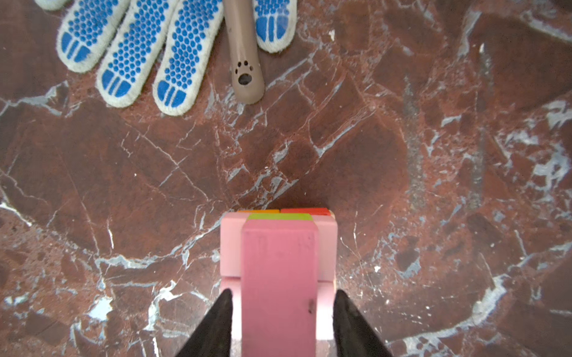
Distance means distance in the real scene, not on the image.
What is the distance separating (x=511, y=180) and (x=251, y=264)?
0.190m

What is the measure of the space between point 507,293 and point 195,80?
0.870ft

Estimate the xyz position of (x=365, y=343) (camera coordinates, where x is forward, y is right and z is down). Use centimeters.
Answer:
(6.4, 2.4, 4.7)

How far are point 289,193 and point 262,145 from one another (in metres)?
0.037

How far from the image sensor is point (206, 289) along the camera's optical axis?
0.505 feet

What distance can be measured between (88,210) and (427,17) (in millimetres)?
272

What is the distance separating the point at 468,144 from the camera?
0.492 ft

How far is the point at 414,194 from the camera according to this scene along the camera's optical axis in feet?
0.497

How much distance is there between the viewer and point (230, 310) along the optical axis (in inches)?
3.40

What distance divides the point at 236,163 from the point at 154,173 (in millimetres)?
60

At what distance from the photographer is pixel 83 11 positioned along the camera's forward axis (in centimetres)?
13.5

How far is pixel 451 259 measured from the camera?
0.155m

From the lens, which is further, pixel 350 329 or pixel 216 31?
pixel 216 31

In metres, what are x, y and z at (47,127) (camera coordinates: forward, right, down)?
(0.146, -0.171, -0.035)

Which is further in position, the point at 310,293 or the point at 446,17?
the point at 446,17

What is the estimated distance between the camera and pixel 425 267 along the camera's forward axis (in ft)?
0.508

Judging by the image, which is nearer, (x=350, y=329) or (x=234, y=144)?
(x=350, y=329)

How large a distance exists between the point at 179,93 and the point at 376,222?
0.530 feet

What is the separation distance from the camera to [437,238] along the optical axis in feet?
0.504

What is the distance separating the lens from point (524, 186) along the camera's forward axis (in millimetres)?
152

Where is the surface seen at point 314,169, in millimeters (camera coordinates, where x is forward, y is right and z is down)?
(150, 20, -6)
